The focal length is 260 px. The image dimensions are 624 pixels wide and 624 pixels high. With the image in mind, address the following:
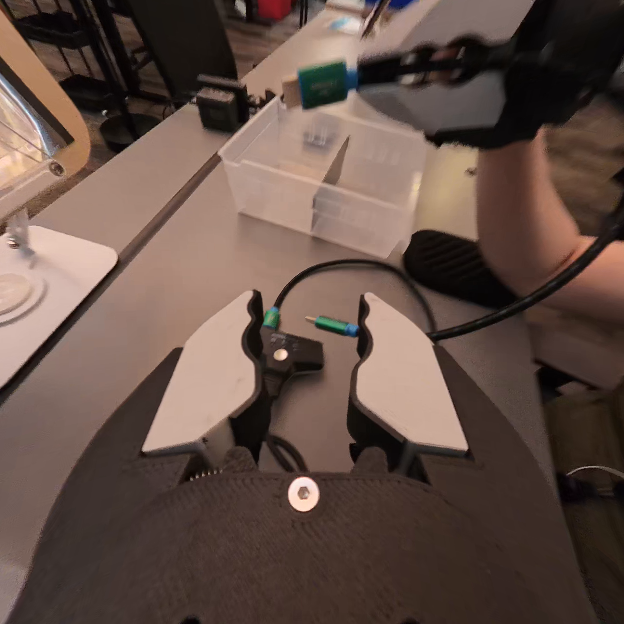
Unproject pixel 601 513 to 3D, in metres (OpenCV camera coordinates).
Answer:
(0.326, 0.226, 0.294)

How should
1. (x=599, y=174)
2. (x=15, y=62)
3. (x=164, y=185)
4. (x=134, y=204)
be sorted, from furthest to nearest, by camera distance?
(x=599, y=174) > (x=164, y=185) > (x=134, y=204) > (x=15, y=62)

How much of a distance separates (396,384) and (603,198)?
2.99m

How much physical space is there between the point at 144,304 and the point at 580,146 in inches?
146.00

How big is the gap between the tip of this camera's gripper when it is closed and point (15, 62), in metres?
0.35

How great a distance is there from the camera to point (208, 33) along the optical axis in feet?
2.76

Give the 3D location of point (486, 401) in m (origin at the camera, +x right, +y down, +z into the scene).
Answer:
(0.048, 0.024, 0.072)

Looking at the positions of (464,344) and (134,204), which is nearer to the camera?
(464,344)

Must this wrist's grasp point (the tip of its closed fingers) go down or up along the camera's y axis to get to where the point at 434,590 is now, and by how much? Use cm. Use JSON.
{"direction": "down", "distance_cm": 5.1}

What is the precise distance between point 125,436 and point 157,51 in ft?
3.21

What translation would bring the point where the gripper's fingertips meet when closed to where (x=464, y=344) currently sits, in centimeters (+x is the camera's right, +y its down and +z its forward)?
(21.1, 5.4, 21.6)

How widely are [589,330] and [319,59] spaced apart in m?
1.72

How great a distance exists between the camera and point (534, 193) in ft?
0.93

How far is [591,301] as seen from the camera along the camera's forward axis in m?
0.33

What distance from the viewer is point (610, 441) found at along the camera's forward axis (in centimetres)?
31.5

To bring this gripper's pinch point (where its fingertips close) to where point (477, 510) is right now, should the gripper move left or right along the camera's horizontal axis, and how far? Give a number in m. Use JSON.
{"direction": "right", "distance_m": 0.033}

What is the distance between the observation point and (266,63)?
2.901 feet

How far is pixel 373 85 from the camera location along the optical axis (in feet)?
0.49

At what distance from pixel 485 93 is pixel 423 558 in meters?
0.22

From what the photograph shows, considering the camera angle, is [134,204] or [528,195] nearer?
[528,195]

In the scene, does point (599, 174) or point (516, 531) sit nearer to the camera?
point (516, 531)

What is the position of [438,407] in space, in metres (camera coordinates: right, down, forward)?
(0.034, 0.026, 0.070)

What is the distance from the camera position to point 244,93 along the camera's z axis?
0.56 metres

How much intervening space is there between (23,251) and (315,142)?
1.596ft

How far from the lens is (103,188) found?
1.468 ft

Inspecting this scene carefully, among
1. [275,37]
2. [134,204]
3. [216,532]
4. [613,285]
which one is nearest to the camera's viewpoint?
[216,532]

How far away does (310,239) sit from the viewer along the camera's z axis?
0.43 meters
